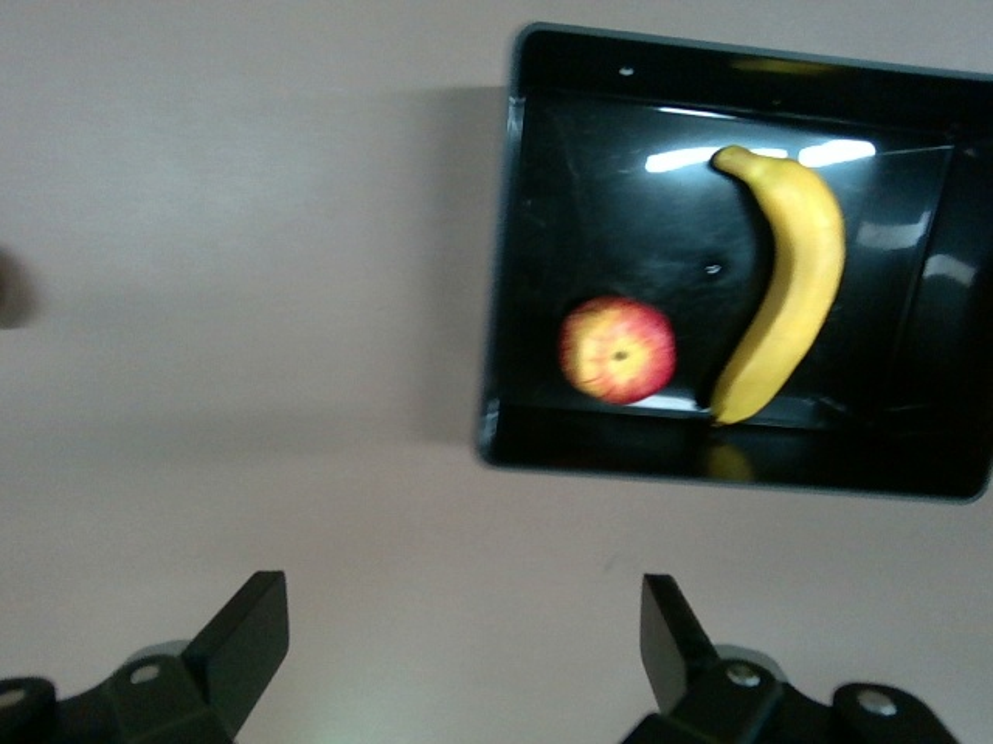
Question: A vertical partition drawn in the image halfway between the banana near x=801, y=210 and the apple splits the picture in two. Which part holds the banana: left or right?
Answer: right

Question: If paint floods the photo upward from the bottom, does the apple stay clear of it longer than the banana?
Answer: no

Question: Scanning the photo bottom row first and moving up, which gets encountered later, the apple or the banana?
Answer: the banana

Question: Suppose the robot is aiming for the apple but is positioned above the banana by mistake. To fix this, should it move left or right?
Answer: left

